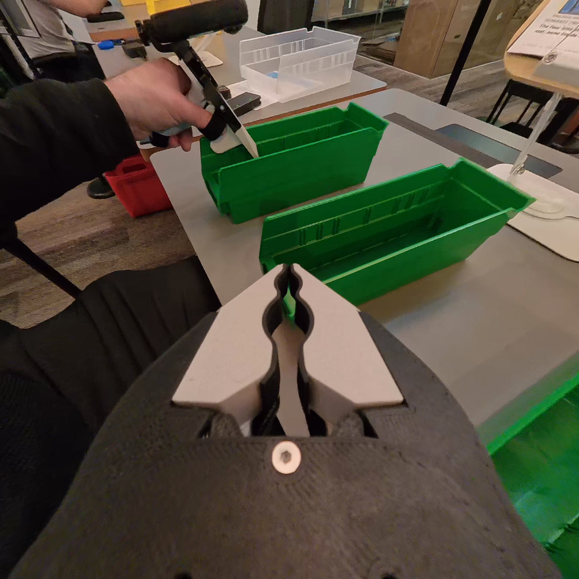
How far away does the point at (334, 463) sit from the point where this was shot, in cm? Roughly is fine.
The depth is 5 centimetres.
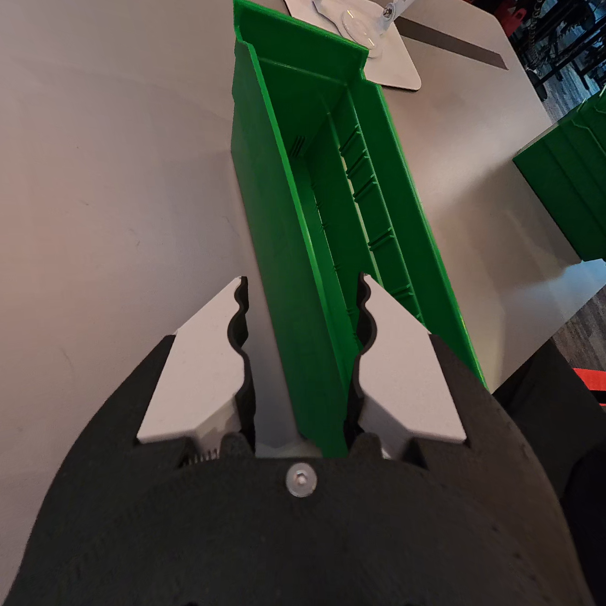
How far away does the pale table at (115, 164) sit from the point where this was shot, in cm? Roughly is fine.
The depth is 20 centimetres.
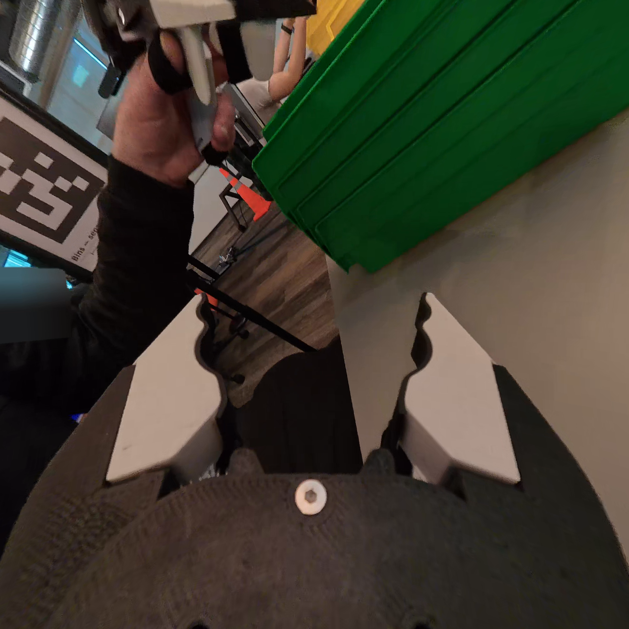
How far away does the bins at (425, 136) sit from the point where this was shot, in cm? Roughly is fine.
The depth is 22 centimetres.
